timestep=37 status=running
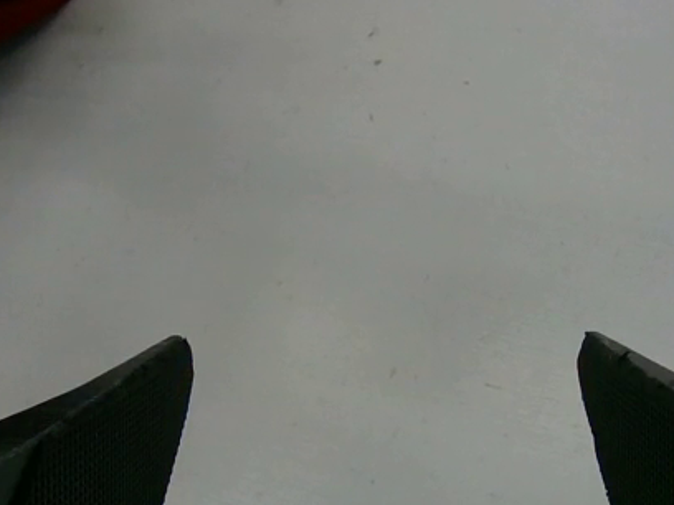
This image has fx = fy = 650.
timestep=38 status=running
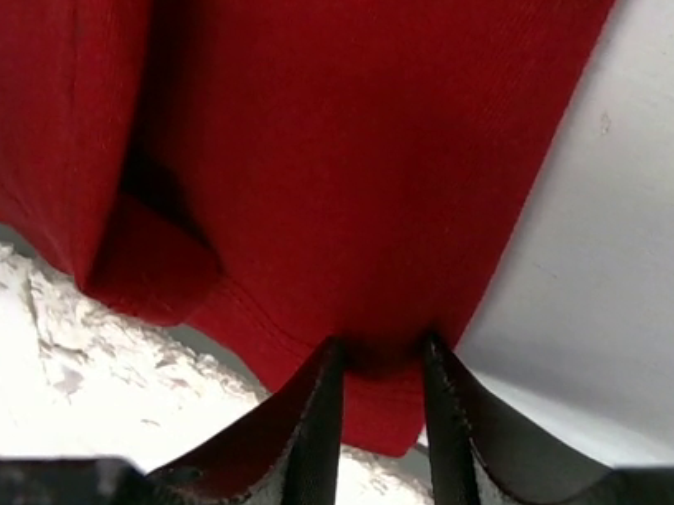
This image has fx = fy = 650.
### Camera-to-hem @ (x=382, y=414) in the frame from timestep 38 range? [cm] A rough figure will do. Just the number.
16

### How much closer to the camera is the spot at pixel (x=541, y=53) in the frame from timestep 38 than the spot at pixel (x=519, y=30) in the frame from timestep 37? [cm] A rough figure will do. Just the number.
37

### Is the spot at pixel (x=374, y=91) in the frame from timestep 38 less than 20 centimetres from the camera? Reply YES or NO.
YES

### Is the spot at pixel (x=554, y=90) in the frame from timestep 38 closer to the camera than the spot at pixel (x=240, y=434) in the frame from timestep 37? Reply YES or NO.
YES

